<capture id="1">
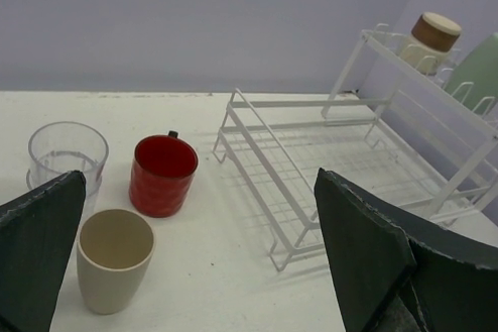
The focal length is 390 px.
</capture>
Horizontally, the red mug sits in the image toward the left.
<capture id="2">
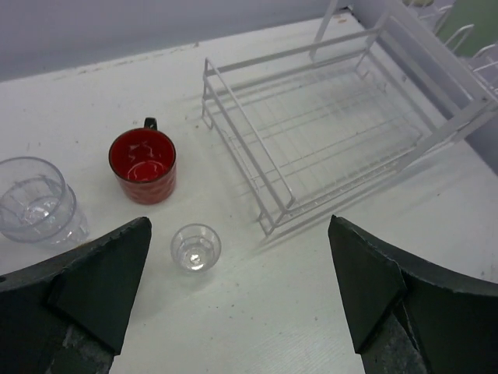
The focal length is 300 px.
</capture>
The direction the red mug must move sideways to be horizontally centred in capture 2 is right.
